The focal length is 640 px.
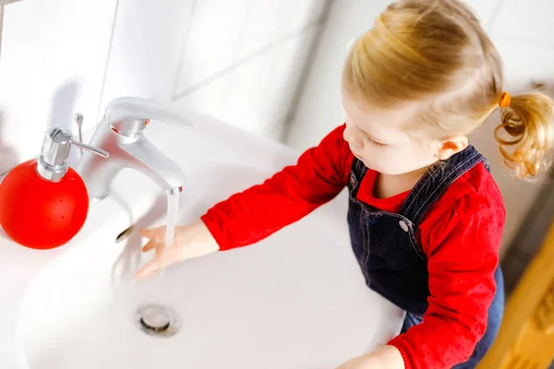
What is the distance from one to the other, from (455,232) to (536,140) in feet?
0.42

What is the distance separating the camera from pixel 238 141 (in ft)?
2.71

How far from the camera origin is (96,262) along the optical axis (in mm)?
659

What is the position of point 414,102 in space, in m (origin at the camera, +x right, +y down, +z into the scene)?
(0.12, -0.07, 0.57)

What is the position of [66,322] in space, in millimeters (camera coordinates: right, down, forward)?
(-215, 141, 655)

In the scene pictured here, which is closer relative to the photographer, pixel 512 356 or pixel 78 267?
pixel 78 267

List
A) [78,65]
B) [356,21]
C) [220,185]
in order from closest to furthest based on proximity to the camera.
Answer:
[78,65] → [220,185] → [356,21]

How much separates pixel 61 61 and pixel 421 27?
0.34 m

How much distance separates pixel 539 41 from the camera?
104 cm

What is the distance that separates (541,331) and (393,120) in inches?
30.0

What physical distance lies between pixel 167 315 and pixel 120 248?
4.3 inches

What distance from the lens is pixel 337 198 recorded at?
2.76 ft

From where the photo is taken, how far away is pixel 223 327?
29.2 inches

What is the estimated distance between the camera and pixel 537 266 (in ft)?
3.88

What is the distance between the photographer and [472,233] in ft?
2.17

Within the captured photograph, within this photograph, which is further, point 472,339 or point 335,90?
point 335,90

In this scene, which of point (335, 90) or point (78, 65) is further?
point (335, 90)

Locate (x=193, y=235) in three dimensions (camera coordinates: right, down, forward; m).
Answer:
(-0.09, 0.06, 0.73)

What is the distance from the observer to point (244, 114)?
3.62 ft

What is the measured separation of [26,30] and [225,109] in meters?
0.48

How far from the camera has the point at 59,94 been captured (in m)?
0.65

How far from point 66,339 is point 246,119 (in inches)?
22.3

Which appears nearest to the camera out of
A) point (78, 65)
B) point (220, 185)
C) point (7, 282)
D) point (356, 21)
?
point (7, 282)
